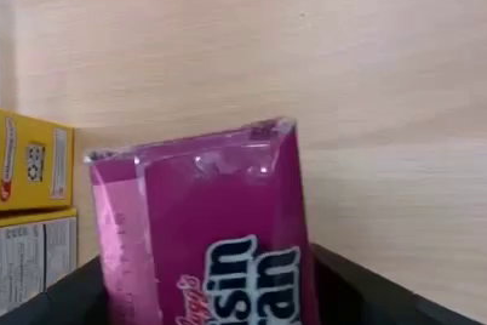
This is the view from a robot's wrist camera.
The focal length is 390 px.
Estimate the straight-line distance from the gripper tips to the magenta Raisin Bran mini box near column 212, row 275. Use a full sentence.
Right now, the magenta Raisin Bran mini box near column 212, row 275 is 40 millimeters from the gripper tips.
